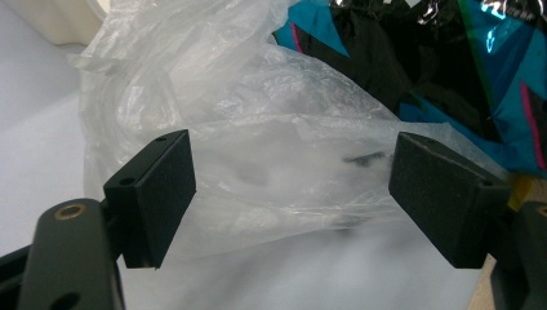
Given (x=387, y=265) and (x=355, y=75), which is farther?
(x=355, y=75)

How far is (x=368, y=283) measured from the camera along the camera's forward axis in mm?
125

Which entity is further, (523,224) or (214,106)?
(214,106)

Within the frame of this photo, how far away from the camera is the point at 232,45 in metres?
0.177

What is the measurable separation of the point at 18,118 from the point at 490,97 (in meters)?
0.249

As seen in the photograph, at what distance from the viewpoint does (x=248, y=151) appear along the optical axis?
0.141m

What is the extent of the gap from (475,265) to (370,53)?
0.109 m

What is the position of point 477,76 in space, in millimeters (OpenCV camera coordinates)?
(90, -34, 122)

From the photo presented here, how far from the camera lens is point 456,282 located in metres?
0.129

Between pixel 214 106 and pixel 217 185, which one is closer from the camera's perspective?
pixel 217 185

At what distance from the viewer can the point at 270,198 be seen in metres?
0.132

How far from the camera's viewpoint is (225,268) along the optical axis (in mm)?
126

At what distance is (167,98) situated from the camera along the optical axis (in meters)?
0.161

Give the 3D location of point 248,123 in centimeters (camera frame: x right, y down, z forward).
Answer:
(-1.3, -1.6, 14.3)

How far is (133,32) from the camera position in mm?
180

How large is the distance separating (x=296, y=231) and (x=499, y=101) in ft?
0.351

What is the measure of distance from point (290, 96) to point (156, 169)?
3.95 inches

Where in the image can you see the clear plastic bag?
[247, 155]
